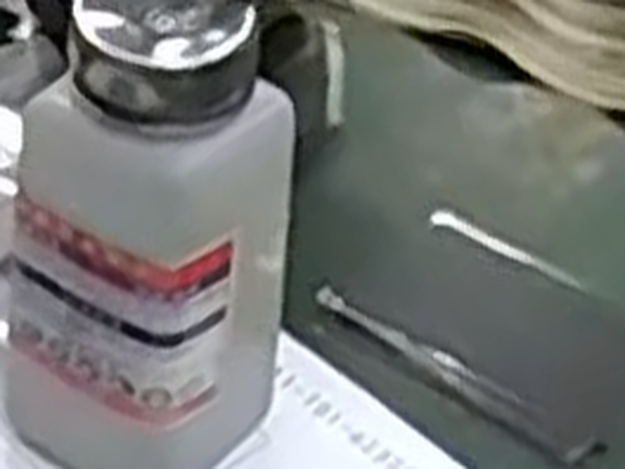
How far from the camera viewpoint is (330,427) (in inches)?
18.53

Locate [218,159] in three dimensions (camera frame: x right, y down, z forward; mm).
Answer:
(-21, -16, 395)

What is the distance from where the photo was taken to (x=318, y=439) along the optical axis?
468 millimetres

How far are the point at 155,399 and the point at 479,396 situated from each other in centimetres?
11.1

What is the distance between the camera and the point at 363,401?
480 millimetres

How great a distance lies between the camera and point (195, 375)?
1.375 ft

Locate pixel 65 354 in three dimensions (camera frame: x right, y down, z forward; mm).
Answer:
(-59, 28, 423)

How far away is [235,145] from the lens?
1.309ft

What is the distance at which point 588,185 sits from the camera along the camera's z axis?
56.8 cm

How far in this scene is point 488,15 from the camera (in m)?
0.632

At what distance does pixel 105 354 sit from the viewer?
0.413m

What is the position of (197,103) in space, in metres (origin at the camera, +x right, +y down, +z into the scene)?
(-0.025, -0.029, 0.390)

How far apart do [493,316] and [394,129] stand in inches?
3.79

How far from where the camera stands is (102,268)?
40.2cm

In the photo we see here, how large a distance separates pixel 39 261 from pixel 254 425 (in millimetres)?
86
